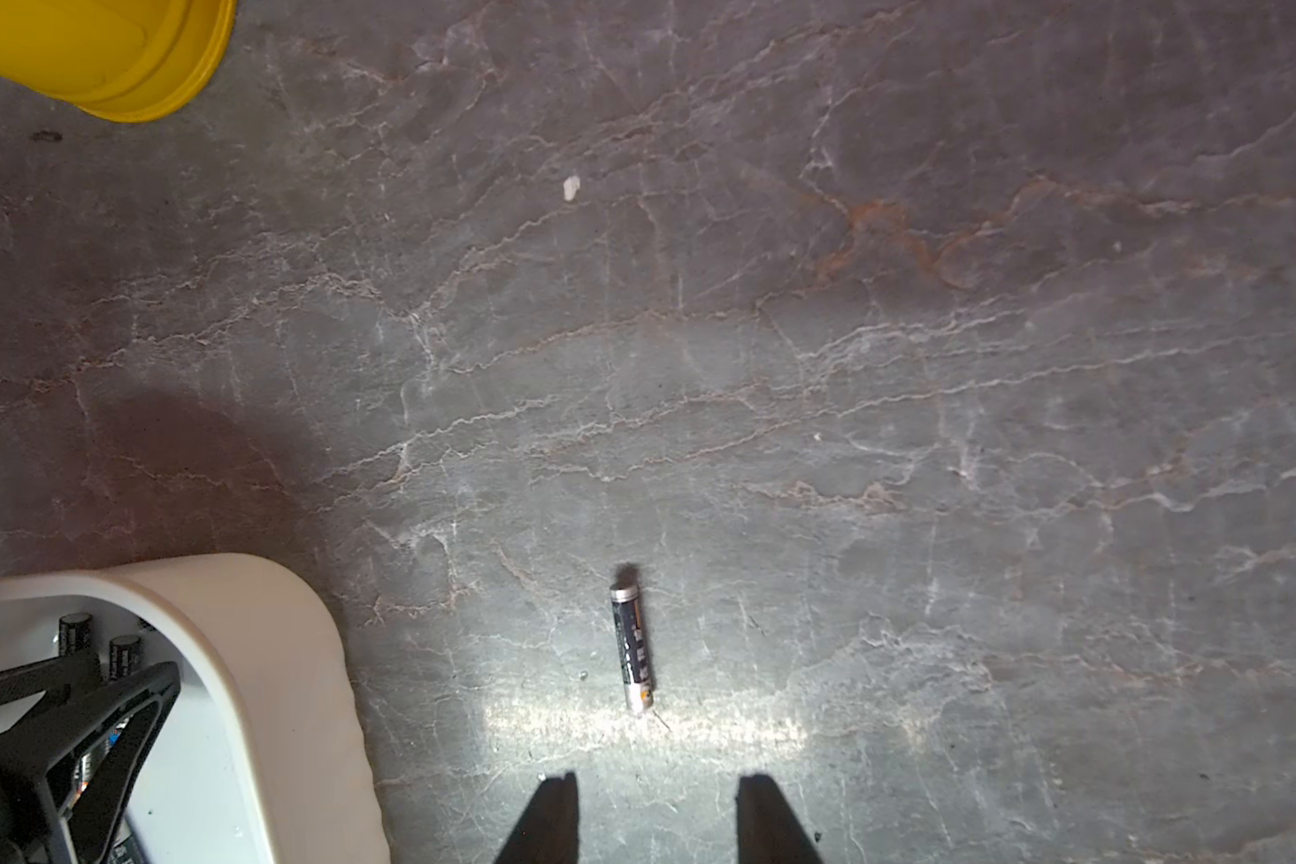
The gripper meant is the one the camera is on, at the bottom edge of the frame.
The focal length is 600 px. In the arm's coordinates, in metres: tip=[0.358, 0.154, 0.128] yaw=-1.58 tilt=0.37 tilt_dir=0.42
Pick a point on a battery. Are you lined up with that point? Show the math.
Battery: at (625, 593)
Going straight down, the gripper lands at: (704, 584)
Offset right in the picture ≈ -0.026 m
Offset up in the picture ≈ -0.002 m
Picture right, in the arm's axes = (cos(yaw), sin(yaw)) = (cos(-1.58), sin(-1.58)) = (-0.009, -1.000)
Picture up, in the arm's axes = (-sin(yaw), cos(yaw)) = (1.000, -0.009)
Move = offset right × picture right + offset up × picture up = -0.026 × (-0.009, -1.000) + (-0.002) × (1.000, -0.009) = (-0.002, 0.026) m
Target = tip + move = (0.358, 0.154) + (-0.002, 0.026) = (0.356, 0.180) m
Length of the move = √((-0.002)² + 0.026²) = 0.026 m
Lined up (within 0.02 m)? 0.026 ≥ 0.02, so no
